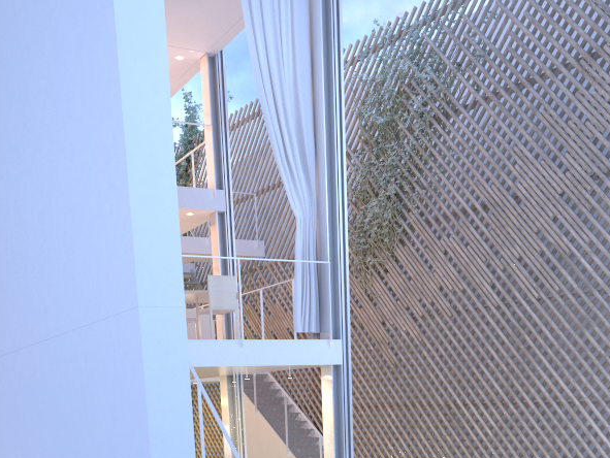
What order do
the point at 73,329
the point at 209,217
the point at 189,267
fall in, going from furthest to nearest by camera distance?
the point at 189,267 → the point at 209,217 → the point at 73,329

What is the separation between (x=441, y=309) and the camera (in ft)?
25.4

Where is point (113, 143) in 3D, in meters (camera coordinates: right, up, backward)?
(-0.74, 0.29, -3.72)

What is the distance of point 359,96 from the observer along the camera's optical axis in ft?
29.7

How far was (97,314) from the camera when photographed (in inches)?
158

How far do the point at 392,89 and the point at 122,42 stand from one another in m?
5.04

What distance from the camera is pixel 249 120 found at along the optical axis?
1069 cm

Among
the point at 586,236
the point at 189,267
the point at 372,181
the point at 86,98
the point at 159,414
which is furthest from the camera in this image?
the point at 189,267

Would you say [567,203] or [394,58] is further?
[394,58]

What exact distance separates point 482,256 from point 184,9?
2815 millimetres

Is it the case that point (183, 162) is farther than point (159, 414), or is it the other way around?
point (183, 162)

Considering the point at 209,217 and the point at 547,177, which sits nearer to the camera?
the point at 547,177

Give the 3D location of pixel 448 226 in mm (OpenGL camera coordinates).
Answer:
(1205, 13, -7790)

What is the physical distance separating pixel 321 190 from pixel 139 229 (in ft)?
9.20

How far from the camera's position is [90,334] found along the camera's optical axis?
4.13 m

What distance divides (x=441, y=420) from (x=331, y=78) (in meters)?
2.97

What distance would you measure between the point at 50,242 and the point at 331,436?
2.28m

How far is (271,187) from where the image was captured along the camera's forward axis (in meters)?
10.3

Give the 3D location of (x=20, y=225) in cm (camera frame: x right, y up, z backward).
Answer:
(-164, 1, -540)

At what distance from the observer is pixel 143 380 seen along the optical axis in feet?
11.3

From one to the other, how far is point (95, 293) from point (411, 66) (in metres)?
4.96

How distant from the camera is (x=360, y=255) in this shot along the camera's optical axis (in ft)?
28.7

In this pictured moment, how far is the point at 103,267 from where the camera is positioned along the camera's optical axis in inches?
153
